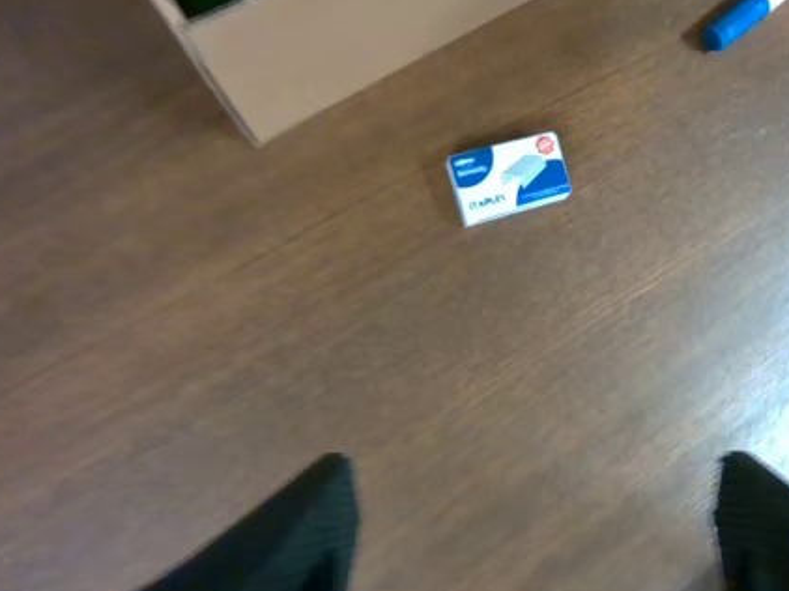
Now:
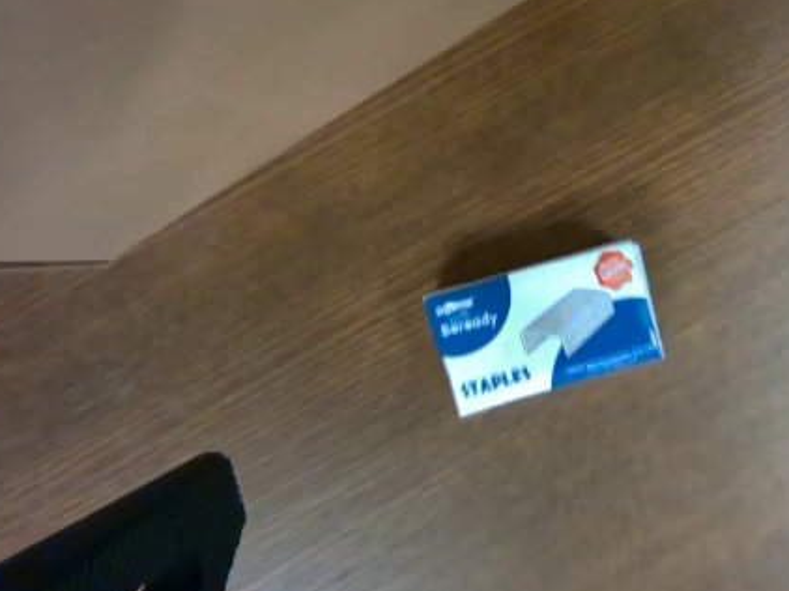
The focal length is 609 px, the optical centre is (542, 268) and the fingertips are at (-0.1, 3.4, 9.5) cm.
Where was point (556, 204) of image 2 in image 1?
[511, 122]
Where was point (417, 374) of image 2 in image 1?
[436, 211]
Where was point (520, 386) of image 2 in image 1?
[500, 205]
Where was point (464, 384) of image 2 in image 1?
[470, 203]
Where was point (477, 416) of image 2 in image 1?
[475, 226]
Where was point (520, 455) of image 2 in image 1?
[495, 256]
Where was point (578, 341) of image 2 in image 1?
[529, 180]
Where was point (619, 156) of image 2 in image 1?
[543, 98]
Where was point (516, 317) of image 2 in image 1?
[497, 167]
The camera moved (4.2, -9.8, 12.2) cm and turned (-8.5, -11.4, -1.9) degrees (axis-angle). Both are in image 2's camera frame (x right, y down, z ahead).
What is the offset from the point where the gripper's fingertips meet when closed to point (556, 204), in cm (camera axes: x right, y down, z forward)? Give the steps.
In image 1: (511, 122)
Lens distortion: small
With the camera's turn undone = (511, 122) rotated by (8.5, 11.4, 1.9) degrees = (641, 21)
Disparity in y = 21 − 204 = -183 px
Pixels from centre = 21 − 268 = -247 px
Depth = (focal length × move down − pixels from centre × move ahead) ÷ disparity = (609 × (-9.8) − (-247) × 12.2) ÷ (-183) = (-5968.2 − (-3013.4)) ÷ (-183) = -2954.8 ÷ (-183) = 16.1 cm
Right of the camera = (x − centre x) × depth ÷ focal length = (556 − 542) × 16.1 ÷ 609 = 0.4 cm
Down from the camera = (y − centre y) × depth ÷ focal length = (204 − 268) × 16.1 ÷ 609 = -1.7 cm
Offset = (right, down, depth) − fingertips = (0.4, -1.7, 16.1) − (-0.1, 3.4, 9.5) = (0.5, -5.1, 6.6) cm
Between the fingers? no
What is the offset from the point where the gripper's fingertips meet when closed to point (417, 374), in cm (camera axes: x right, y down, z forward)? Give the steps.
In image 1: (436, 211)
Lens distortion: small
With the camera's turn undone = (436, 211) rotated by (8.5, 11.4, 1.9) degrees = (561, 118)
Disparity in y = 118 − 374 = -256 px
Pixels from centre = 118 − 268 = -150 px
Depth = (focal length × move down − pixels from centre × move ahead) ÷ disparity = (609 × (-9.8) − (-150) × 12.2) ÷ (-256) = (-5968.2 − (-1830)) ÷ (-256) = -4138.2 ÷ (-256) = 16.2 cm
Right of the camera = (x − centre x) × depth ÷ focal length = (417 − 542) × 16.2 ÷ 609 = -3.3 cm
Down from the camera = (y − centre y) × depth ÷ focal length = (374 − 268) × 16.2 ÷ 609 = 2.8 cm
Offset = (right, down, depth) − fingertips = (-3.3, 2.8, 16.2) − (-0.1, 3.4, 9.5) = (-3.2, -0.6, 6.7) cm
Between the fingers? no
